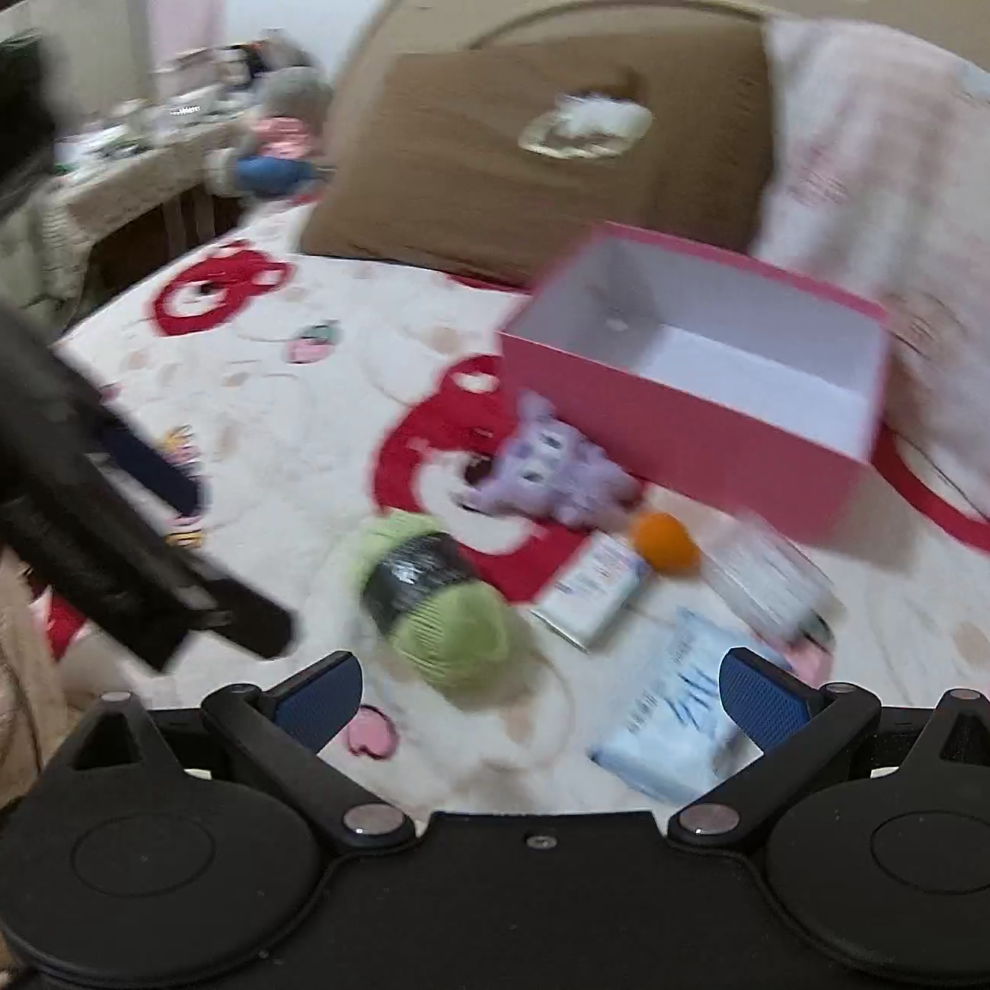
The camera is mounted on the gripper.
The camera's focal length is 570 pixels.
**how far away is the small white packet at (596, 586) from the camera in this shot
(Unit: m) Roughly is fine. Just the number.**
0.38

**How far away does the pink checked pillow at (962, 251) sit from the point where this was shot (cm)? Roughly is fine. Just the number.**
34

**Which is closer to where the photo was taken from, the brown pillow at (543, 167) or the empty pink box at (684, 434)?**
empty pink box

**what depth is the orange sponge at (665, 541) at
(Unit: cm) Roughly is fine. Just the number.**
40

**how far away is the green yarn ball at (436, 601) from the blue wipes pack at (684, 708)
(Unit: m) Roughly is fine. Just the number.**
0.16

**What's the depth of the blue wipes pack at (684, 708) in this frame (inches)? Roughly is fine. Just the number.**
13

